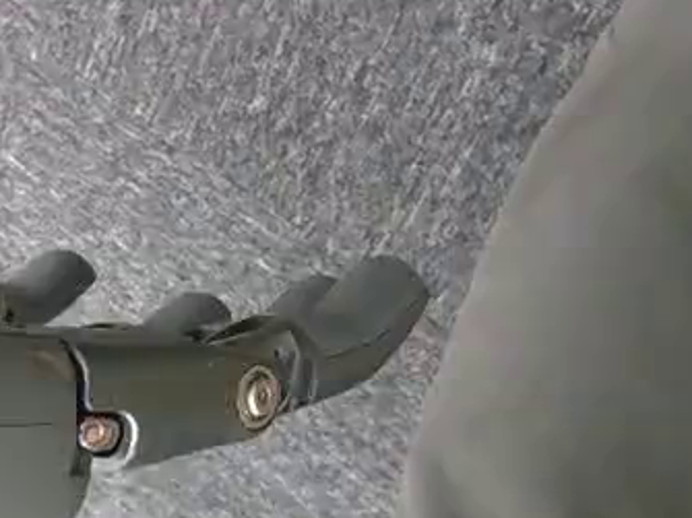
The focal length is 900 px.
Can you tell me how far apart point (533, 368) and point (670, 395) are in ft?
0.127

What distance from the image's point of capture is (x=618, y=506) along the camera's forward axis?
27.0cm

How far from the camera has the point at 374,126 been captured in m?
0.686

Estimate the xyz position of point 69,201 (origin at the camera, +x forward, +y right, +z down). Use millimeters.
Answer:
(846, -272, -56)

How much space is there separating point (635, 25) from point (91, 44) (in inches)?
20.09

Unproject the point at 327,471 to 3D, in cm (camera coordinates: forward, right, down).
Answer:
(83.8, -2.1, 19.2)

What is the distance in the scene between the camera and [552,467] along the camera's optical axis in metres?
0.279

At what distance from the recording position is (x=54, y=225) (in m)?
0.865

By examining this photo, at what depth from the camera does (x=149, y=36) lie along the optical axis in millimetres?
736

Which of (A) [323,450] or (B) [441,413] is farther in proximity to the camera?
(A) [323,450]

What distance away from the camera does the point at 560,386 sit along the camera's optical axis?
0.296 meters

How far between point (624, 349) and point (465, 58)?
1.236 feet

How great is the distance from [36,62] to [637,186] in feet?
2.045

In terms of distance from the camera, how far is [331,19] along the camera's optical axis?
2.189 feet

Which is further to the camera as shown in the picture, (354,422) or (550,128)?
(354,422)

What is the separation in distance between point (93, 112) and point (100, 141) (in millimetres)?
28

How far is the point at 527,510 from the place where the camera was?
27.3cm

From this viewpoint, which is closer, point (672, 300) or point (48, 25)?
point (672, 300)

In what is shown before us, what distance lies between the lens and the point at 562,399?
0.293 m

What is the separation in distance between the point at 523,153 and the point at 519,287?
1.090 ft

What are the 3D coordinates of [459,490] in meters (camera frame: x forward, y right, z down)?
(0.291, 0.033, 0.070)
